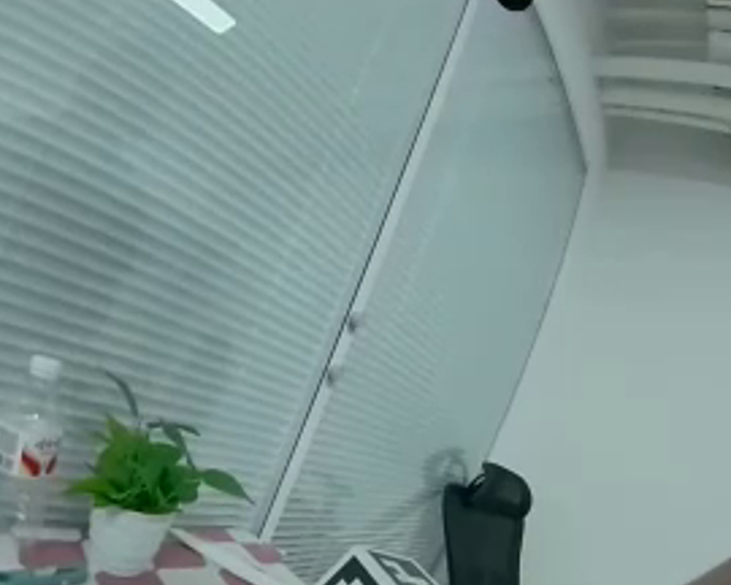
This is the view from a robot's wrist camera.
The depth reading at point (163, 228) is 20.5 in.
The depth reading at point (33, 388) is 12.6 in.
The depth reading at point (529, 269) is 59.6 in.
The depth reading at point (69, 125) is 16.4 in.
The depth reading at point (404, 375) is 39.3 in.
